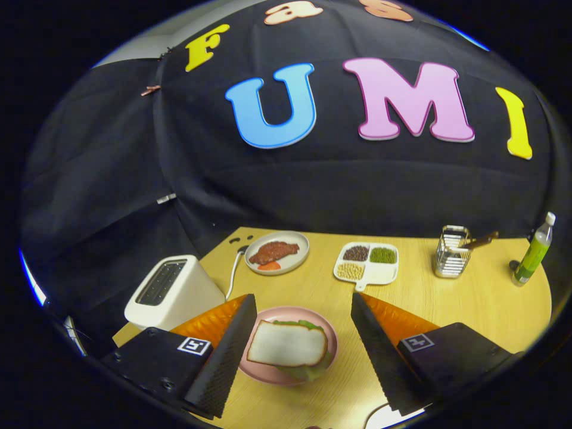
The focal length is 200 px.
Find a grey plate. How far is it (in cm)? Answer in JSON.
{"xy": [301, 238], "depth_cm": 59.2}
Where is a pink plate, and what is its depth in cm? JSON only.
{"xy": [330, 342], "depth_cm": 27.0}
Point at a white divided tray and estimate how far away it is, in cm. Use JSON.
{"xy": [366, 263], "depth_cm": 44.7}
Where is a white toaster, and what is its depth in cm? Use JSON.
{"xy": [172, 295], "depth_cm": 23.4}
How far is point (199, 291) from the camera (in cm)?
30.6
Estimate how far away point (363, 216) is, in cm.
58.6
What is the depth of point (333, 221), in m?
0.640
